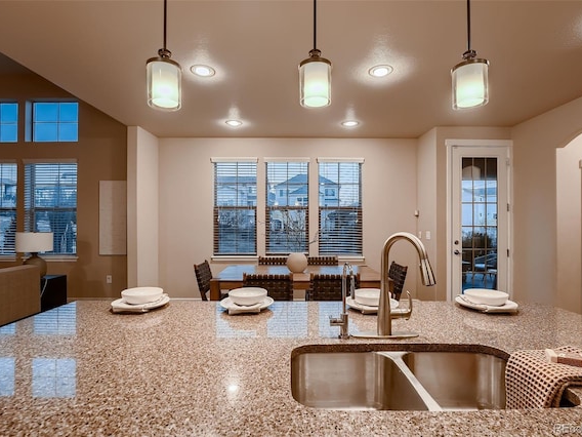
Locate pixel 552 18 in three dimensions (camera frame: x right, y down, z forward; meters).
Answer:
(1.77, -1.35, 2.10)

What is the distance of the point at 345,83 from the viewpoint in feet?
10.0

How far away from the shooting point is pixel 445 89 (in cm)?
321

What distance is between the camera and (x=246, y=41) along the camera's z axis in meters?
2.37

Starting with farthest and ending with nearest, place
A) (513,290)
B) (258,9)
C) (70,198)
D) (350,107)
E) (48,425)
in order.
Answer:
(70,198)
(513,290)
(350,107)
(258,9)
(48,425)

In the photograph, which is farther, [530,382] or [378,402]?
[378,402]

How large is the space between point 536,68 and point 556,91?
30.5 inches

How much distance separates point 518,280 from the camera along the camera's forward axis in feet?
14.1

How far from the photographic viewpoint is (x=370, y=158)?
5.12m

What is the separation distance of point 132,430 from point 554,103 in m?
4.76

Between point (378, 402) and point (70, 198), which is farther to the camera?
point (70, 198)

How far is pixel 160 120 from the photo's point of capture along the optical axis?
14.0ft

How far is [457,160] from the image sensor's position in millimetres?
4376

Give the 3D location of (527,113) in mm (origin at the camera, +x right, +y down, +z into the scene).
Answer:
(2951, -1313, 3882)

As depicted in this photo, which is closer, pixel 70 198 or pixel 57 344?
pixel 57 344

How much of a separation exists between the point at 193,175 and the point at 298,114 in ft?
7.11

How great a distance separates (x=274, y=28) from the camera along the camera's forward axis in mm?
2213

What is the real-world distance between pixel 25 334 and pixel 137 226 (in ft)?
11.7

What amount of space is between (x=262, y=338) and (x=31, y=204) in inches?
231

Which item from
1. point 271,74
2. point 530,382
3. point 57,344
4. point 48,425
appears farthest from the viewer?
point 271,74

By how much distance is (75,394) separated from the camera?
79 centimetres

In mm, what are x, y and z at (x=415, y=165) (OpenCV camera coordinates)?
(2048, -869, 5119)

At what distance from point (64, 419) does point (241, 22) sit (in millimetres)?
2316
